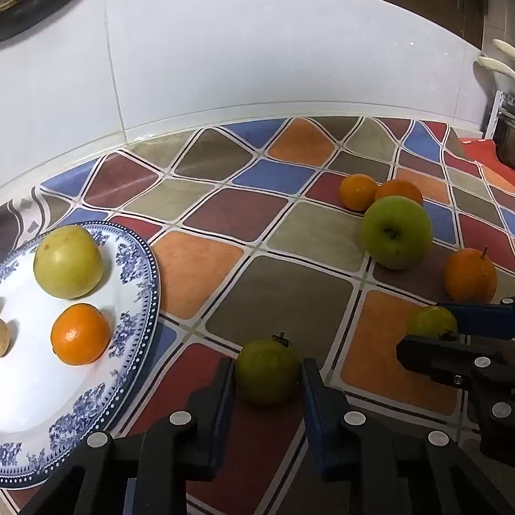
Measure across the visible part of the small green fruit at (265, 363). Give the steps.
Real size ≈ 2.9 cm
Edges: (260, 339), (275, 405)
Apparent size = sqrt((275 - 260)^2 + (405 - 339)^2) = 68 px
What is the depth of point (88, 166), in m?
0.235
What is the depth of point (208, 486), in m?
0.097
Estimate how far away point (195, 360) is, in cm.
13.8
